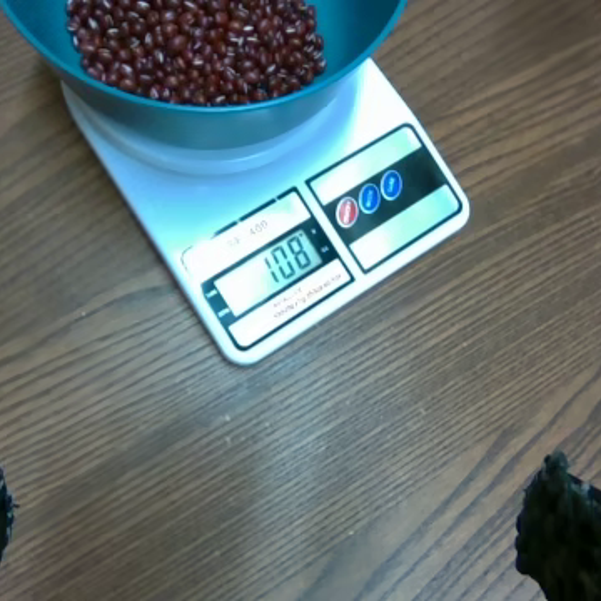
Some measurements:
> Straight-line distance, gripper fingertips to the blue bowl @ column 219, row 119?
0.142 m from the fingertips.
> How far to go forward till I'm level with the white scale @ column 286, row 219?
About 0.188 m along the axis.
